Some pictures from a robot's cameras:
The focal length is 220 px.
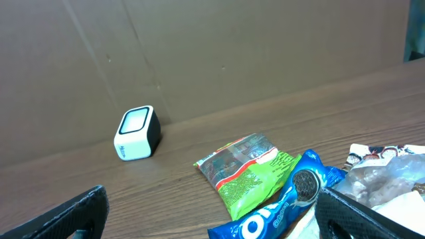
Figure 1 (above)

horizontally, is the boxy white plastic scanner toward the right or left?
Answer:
left
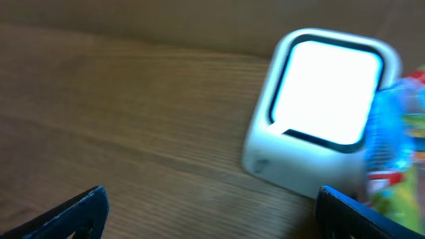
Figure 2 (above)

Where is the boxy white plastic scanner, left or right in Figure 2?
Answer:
right
